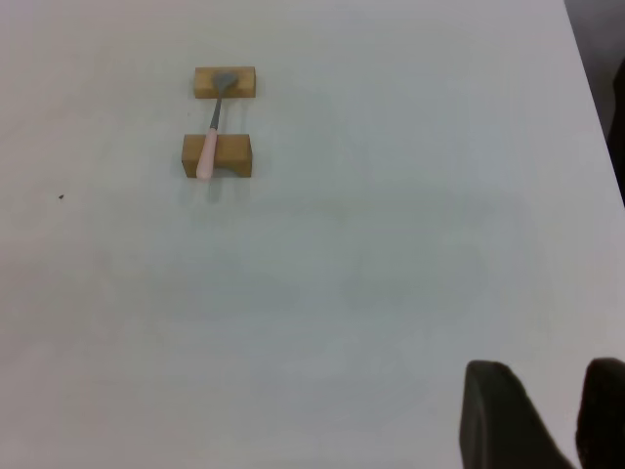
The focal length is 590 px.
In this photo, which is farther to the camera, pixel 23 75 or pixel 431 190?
pixel 23 75

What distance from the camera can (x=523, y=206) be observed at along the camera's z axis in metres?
0.546

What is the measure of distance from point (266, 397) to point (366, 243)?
16.0 centimetres

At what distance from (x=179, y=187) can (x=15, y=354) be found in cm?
19.9

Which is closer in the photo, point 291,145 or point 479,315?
point 479,315

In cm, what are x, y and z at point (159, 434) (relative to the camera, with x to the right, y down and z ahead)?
(-11.2, 14.8, 45.3)

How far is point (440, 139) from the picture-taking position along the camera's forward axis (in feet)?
1.919

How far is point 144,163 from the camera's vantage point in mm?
575

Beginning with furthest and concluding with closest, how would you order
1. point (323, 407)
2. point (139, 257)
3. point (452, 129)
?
point (452, 129) → point (139, 257) → point (323, 407)

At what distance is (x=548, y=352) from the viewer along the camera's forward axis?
0.480 m

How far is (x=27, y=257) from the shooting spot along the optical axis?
20.79 inches

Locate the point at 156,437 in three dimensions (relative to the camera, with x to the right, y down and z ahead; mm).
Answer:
(-114, 149, 452)

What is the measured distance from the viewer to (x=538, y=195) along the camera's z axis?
21.71 inches

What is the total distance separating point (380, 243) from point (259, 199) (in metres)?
0.120

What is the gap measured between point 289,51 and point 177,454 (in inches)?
16.62

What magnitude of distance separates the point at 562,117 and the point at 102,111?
0.461 meters

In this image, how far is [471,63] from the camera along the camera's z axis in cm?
63.3

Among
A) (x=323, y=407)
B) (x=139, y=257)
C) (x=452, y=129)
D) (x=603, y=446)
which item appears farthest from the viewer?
(x=452, y=129)

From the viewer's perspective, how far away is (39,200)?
0.556 meters

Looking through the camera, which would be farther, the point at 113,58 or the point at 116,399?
the point at 113,58

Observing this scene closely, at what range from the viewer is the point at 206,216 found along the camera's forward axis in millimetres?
546

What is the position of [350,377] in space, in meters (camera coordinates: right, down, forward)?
(0.034, 0.110, 0.472)

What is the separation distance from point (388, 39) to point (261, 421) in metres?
0.425
